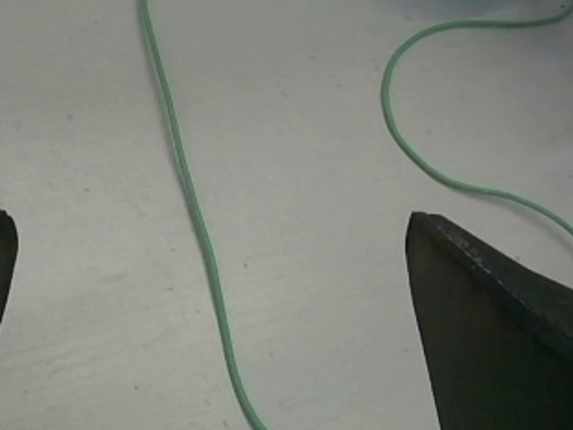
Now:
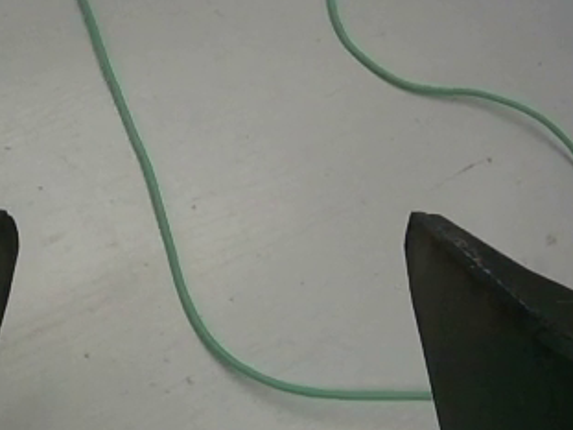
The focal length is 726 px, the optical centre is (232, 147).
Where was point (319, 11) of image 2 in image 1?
[374, 104]
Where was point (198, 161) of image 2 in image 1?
[253, 224]
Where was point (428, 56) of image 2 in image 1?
[469, 156]
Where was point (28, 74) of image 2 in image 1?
[111, 126]
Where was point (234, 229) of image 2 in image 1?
[280, 291]
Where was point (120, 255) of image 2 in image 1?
[175, 300]
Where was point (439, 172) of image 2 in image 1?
hidden
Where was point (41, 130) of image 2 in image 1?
[117, 177]
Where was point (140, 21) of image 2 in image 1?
[215, 92]
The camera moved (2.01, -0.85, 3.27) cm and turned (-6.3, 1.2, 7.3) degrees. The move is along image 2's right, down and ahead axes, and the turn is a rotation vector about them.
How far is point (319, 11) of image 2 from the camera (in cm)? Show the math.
In image 1: (374, 104)
Lens distortion: small
Without the rotation = (374, 104) rotated by (6.3, -1.2, -7.3) degrees = (348, 7)
Parallax in x = 348 − 319 = 29 px
Pixels from centre = 348 − 232 = 116 px
Depth = (focal length × move right − pixels from centre × move ahead) / parallax = (726 × 2.01 − 116 × 3.27) / 29 = (1459.26 − 379.32) / 29 = 1079.94 / 29 = 37.2 cm
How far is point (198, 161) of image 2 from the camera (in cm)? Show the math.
In image 1: (253, 224)
Lens distortion: small
Without the rotation = (253, 224) rotated by (6.3, -1.2, -7.3) degrees = (242, 142)
Parallax in x = 242 − 198 = 44 px
Pixels from centre = 242 − 232 = 10 px
Depth = (focal length × move right − pixels from centre × move ahead) / parallax = (726 × 2.01 − 10 × 3.27) / 44 = (1459.26 − 32.7) / 44 = 1426.56 / 44 = 32.4 cm
